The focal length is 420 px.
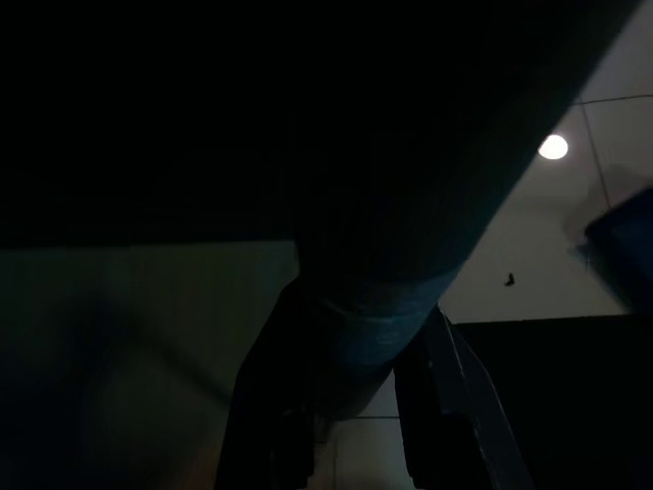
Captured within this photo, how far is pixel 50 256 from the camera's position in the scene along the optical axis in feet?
2.732

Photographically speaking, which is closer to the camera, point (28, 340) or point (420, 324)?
point (420, 324)

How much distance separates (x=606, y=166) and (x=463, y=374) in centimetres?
87.4

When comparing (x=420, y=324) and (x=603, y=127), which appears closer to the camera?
(x=420, y=324)

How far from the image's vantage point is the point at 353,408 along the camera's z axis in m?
0.096

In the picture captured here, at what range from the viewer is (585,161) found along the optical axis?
775 mm

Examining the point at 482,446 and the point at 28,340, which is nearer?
the point at 482,446

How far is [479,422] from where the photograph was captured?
64mm

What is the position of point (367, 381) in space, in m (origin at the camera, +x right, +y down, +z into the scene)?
(0.008, 0.028, 0.082)

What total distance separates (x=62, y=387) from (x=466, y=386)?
0.918m

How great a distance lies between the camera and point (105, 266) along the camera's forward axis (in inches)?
32.17

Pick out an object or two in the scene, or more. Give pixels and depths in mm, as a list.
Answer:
- broom shaft (378, 297): 60 mm

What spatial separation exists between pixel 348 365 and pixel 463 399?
2.0cm

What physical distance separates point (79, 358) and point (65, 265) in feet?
0.613

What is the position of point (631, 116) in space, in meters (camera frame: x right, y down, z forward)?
(0.591, -0.241, 0.792)

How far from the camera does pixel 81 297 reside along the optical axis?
2.640 feet

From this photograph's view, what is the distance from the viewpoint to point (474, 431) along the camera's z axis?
63 mm

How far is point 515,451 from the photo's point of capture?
0.203 ft
